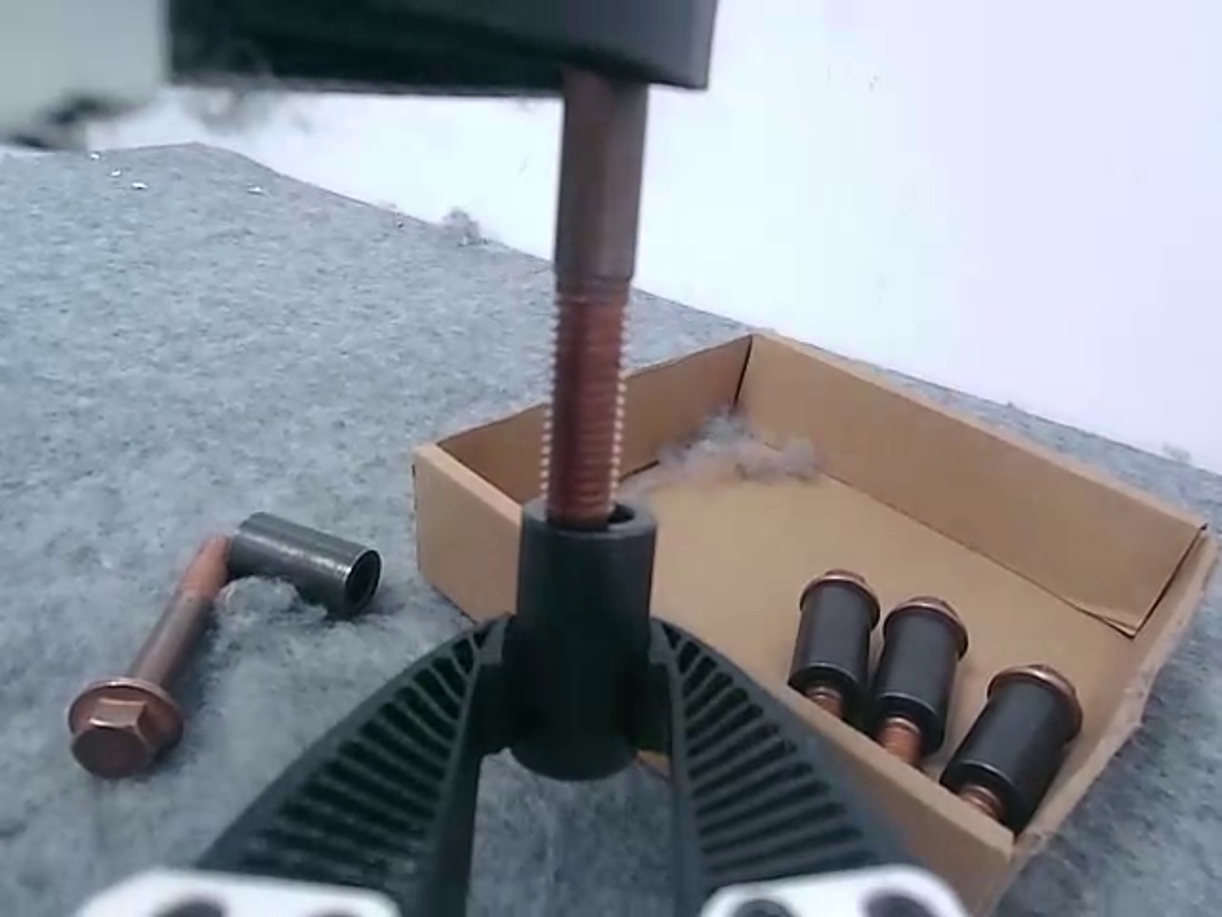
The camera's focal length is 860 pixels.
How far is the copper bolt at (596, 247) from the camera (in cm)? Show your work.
True span: about 5.3 cm
Opposite edges: (580, 527), (606, 78)
Span in pixels = sqrt((606 - 580)^2 + (527 - 78)^2) = 450 px
Depth = focal length * true span / span in pixels = 860 * 5.3 / 450 = 10.1 cm
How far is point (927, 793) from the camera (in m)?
0.160
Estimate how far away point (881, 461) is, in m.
0.322
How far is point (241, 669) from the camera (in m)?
0.214
